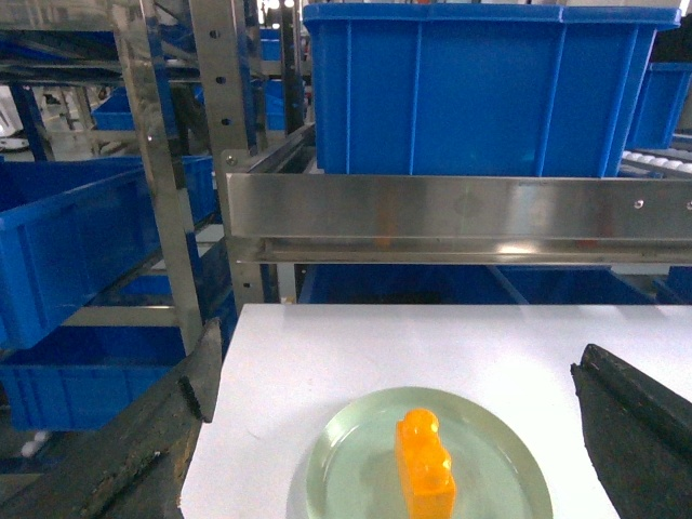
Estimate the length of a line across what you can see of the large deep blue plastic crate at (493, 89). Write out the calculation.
Real size ≈ 32.3 cm
Edges: (315, 87), (638, 92)
Size in pixels = √((638 − 315)² + (92 − 87)²) = 323 px
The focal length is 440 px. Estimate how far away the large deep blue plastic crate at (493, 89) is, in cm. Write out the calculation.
Distance = focal length × real size ÷ size in pixels = 440 × 32.3 ÷ 323 = 44.0 cm
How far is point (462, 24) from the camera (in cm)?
40.2
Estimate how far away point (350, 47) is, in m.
0.409
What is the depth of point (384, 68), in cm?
41.9
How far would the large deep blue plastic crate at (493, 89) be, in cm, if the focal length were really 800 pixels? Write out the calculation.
Distance = focal length × real size ÷ size in pixels = 800 × 32.3 ÷ 323 = 80.0 cm
